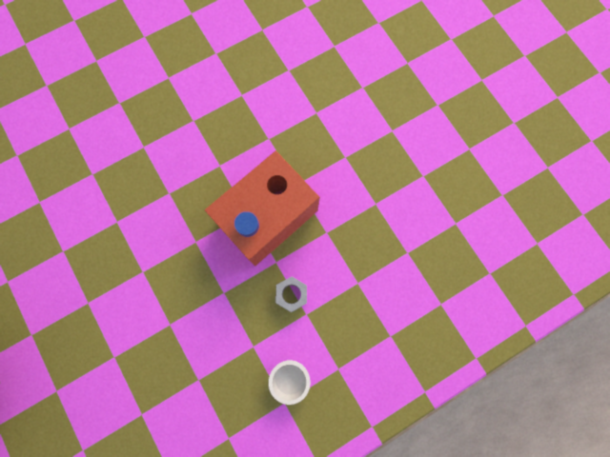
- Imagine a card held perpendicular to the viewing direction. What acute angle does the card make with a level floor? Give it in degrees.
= 12
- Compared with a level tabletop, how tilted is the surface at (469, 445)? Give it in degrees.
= 90
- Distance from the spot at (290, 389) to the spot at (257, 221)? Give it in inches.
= 6
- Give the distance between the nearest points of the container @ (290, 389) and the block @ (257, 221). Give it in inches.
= 3
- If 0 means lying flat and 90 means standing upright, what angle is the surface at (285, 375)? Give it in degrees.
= 0
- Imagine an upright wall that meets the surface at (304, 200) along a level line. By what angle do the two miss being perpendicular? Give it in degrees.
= 0
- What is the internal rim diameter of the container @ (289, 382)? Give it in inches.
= 1
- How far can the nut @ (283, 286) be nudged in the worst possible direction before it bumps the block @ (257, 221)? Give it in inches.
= 1
